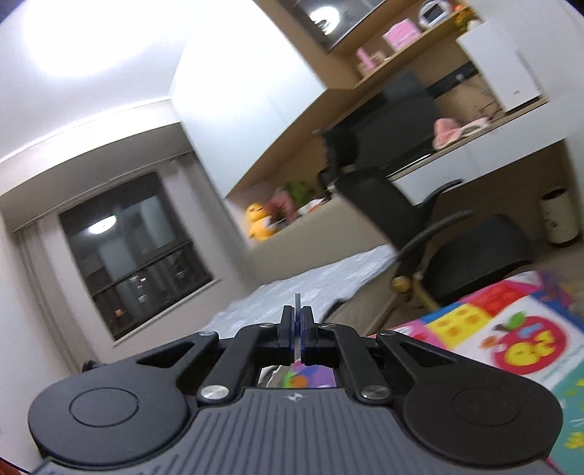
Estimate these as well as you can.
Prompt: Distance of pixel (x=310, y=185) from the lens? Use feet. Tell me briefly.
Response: Maybe 7.3 ft.

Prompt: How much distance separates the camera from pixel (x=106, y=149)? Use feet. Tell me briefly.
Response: It's roughly 6.6 ft from the lens.

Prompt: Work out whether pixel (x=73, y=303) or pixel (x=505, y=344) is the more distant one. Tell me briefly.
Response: Pixel (x=73, y=303), it's more distant.

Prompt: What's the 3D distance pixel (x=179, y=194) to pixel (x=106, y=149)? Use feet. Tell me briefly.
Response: Roughly 3.6 ft.

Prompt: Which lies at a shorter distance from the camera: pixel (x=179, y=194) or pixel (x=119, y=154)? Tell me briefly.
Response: Pixel (x=119, y=154) is nearer.

